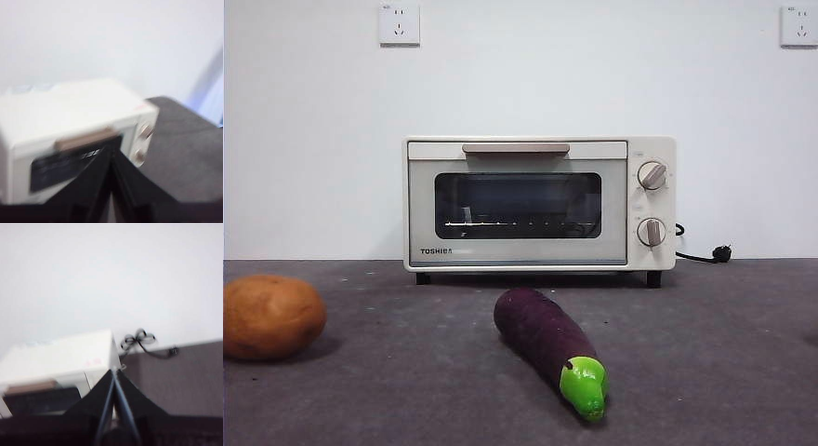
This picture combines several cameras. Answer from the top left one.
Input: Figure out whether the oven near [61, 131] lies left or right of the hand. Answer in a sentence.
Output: With respect to the fingers, the oven near [61, 131] is located on the left.
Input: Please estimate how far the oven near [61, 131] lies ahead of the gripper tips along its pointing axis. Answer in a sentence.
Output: Depth-wise, along the approach, the oven near [61, 131] lies in front of the fingers by 32.4 centimeters.
